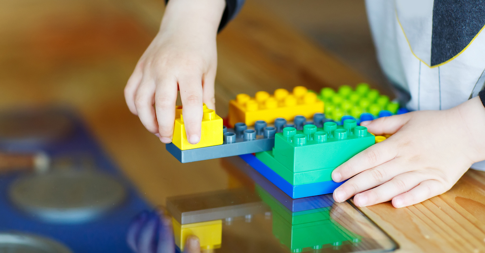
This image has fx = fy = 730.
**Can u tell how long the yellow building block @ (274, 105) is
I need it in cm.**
6.5 cm

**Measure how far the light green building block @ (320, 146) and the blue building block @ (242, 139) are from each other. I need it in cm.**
5.2 cm

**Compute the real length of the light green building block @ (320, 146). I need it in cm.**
6.2 cm

